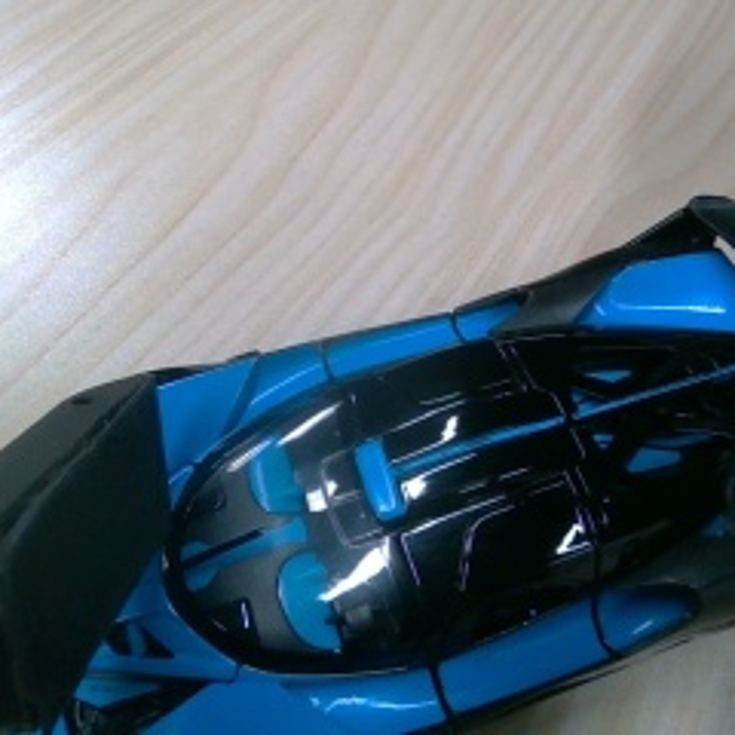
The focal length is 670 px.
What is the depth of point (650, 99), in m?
0.196
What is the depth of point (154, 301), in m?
0.150
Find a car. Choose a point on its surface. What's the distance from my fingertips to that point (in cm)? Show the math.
Where the fingertips would meet: pixel (440, 412), depth ≈ 11.4 cm
Car: pixel (448, 540), depth ≈ 8.2 cm
Ahead = object depth - fingertip depth = 8.2 - 11.4 = -3.2 cm
Right of the fingertips ≈ -0.2 cm
Down from the fingertips ≈ 1.4 cm
Total distance = sqrt(ahead^2 + right^2 + down^2) = sqrt((-3.2)^2 + (-0.2)^2 + 1.4^2) = 3.5 cm
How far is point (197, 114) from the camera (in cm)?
18.5
